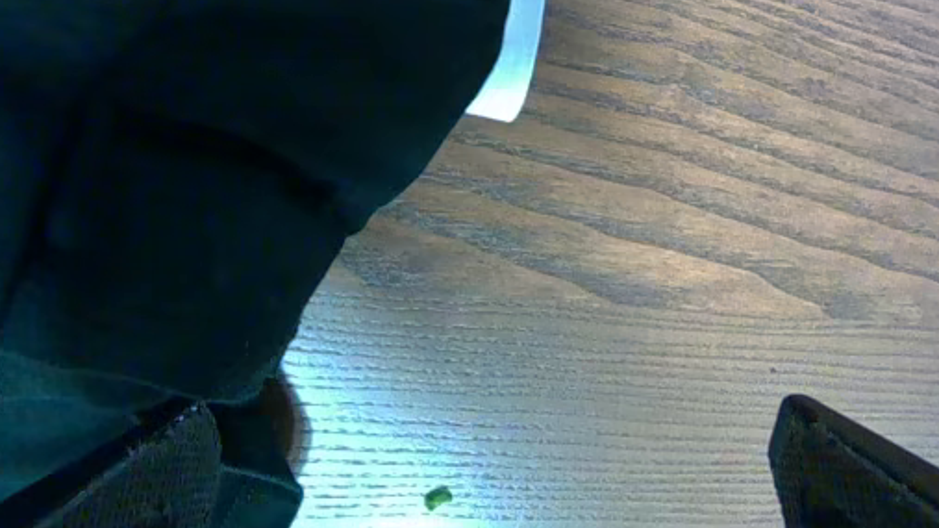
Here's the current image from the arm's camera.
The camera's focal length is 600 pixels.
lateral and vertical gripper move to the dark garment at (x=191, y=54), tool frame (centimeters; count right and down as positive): [-6, -5]
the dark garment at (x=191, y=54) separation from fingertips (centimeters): 9
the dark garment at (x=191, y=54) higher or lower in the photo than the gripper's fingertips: higher
